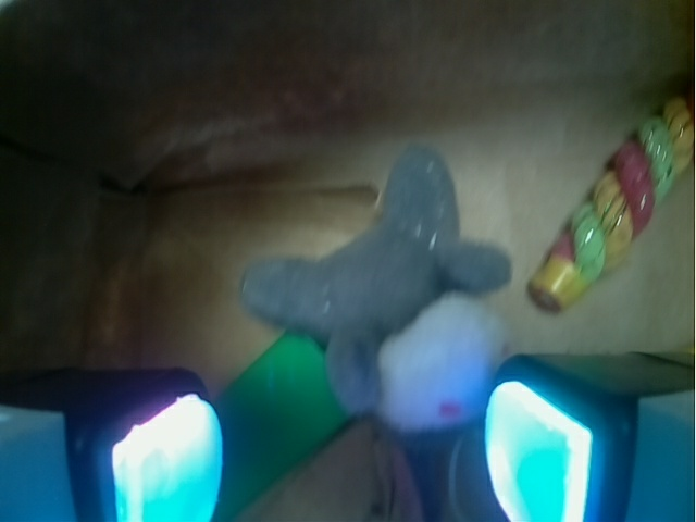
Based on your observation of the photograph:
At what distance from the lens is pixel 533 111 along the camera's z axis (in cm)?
10.5

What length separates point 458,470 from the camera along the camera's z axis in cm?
10.2

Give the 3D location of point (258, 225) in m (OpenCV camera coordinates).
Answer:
(-0.025, -0.014, 0.122)

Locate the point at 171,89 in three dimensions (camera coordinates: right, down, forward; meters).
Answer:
(-0.042, -0.047, 0.092)

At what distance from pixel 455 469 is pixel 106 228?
13.3cm

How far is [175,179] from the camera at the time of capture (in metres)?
0.127

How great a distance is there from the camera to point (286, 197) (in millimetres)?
121

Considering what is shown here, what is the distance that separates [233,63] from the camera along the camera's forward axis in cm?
9.3

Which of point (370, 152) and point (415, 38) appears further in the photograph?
point (370, 152)

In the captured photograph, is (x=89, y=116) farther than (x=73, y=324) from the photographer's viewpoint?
No

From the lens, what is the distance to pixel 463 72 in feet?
0.335

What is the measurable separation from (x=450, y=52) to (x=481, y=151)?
0.099 feet

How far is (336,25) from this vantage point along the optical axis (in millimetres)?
90

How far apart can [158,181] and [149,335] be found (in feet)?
0.183

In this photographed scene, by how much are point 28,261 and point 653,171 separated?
0.552 feet

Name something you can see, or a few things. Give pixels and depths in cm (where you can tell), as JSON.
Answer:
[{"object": "red eye", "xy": [449, 410], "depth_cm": 7.4}, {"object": "striped red-yellow-green rope", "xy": [614, 207]}, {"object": "gray animal", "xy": [382, 277]}, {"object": "green rectangular block", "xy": [288, 402], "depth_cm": 10.0}]

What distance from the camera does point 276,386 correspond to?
0.334ft
